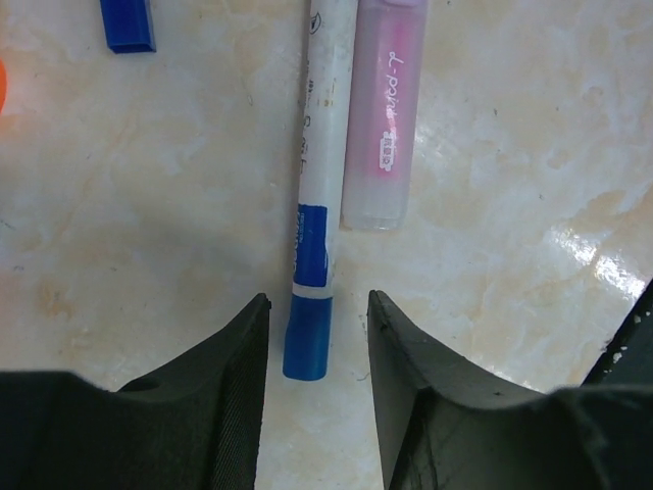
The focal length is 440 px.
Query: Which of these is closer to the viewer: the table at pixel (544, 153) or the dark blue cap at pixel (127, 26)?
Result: the dark blue cap
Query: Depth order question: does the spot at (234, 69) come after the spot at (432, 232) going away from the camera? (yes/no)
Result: no
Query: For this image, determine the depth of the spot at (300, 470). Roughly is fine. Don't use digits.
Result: eighteen centimetres
